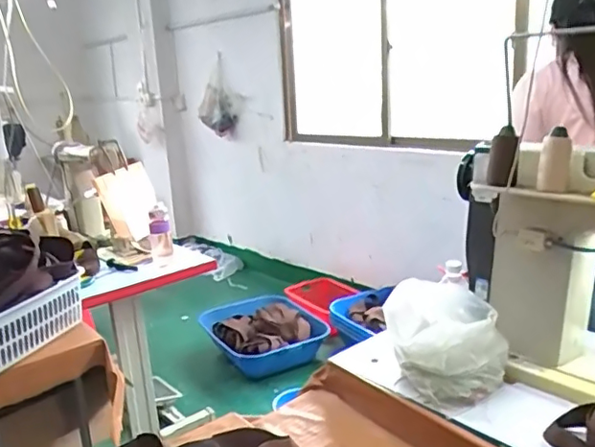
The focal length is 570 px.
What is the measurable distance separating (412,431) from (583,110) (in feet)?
2.527

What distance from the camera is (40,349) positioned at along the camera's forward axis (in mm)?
1409

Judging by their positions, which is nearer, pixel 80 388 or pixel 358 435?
pixel 358 435

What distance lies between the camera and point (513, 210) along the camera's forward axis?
3.530 feet

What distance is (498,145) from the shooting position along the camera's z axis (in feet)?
3.319

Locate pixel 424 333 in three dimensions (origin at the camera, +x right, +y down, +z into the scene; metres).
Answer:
(0.231, 0.199, 1.049)

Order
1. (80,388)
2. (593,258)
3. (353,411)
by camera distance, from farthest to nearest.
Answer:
(80,388) → (353,411) → (593,258)

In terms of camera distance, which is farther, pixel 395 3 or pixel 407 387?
pixel 395 3

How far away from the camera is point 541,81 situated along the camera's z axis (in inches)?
51.03

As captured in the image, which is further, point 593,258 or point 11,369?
point 11,369

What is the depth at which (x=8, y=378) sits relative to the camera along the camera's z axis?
53.42 inches

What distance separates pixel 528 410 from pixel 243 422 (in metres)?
0.523

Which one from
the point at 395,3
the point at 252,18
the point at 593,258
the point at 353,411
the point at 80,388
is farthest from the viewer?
the point at 252,18

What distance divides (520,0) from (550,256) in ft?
4.710

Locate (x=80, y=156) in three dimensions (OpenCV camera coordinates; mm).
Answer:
(-742, -228, 1945)

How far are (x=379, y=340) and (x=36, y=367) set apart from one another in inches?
32.86

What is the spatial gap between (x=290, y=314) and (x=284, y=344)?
238mm

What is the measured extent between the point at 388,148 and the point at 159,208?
1311mm

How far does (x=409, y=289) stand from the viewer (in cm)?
115.6

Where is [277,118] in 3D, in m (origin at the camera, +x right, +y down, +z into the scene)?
(-0.102, -0.529, 2.894)

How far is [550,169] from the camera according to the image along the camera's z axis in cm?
98.3

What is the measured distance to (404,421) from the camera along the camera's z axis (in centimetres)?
110.3

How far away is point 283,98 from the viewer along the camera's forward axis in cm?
284.5
